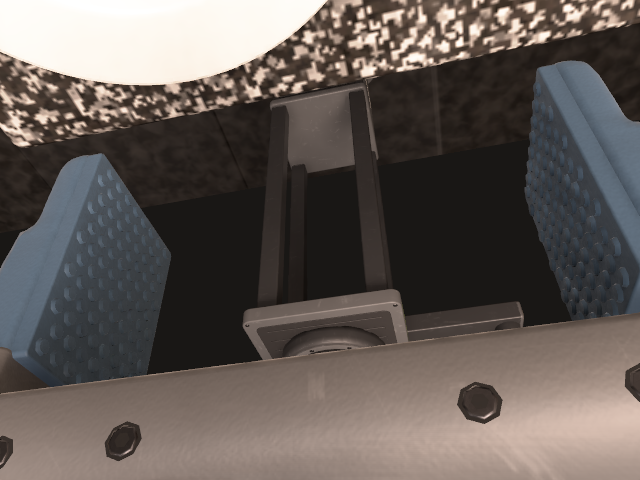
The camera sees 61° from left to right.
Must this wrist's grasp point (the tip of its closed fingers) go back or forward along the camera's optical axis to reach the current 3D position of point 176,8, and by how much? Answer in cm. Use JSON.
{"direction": "forward", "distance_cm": 14.0}

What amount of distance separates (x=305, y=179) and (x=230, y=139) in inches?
24.47

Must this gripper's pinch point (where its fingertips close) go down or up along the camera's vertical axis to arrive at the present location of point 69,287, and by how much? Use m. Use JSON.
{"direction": "down", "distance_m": 0.025}

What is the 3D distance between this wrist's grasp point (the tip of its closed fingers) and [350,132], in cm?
88.0

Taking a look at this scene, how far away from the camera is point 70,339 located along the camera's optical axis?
100 mm

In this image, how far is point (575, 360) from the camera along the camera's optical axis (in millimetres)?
61

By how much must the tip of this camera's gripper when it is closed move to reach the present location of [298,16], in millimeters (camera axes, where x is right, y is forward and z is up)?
(-12, 141, 96)

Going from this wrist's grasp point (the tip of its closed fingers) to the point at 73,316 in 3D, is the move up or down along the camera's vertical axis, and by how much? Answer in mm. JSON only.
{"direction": "down", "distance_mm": 30}

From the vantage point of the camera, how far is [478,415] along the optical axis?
60 millimetres

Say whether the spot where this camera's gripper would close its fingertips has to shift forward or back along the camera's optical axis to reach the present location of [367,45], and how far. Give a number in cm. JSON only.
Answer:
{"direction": "forward", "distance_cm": 17.2}

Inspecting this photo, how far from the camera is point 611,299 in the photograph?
0.287ft

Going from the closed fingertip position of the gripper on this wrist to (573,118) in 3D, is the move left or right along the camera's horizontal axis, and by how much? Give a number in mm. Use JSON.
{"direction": "right", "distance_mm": 44}

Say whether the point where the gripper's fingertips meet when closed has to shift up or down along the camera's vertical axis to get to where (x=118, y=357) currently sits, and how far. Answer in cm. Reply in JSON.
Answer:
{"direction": "down", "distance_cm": 4.0}

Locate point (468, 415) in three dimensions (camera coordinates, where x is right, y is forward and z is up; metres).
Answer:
(0.016, 0.060, -0.019)

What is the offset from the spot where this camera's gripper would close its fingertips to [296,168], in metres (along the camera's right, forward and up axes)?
(-0.046, 0.905, 0.121)

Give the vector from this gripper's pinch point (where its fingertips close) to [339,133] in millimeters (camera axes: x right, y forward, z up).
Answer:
(34, 861, 178)

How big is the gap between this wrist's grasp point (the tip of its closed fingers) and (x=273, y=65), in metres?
0.20

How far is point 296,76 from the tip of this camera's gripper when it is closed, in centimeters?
20.3

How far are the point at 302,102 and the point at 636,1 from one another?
27.26 inches
